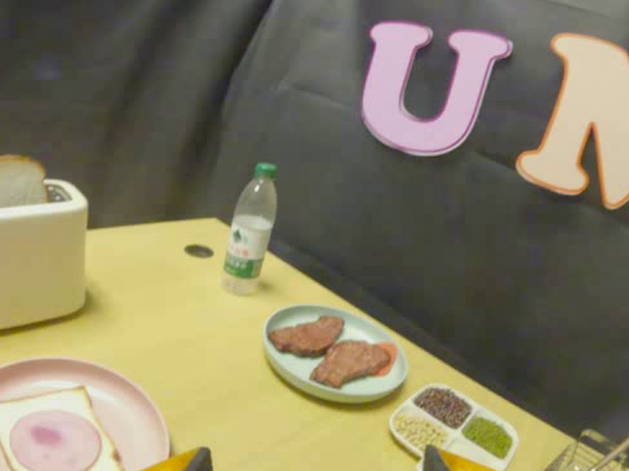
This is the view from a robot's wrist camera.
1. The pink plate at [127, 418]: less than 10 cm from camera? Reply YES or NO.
NO.
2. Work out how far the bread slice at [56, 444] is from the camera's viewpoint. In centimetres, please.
27.5 cm.
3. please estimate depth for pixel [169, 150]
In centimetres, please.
94.9 cm.
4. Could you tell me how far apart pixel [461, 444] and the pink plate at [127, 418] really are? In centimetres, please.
36.7 cm.
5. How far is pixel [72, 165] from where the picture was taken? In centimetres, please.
79.7 cm.
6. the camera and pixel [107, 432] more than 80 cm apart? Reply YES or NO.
NO.
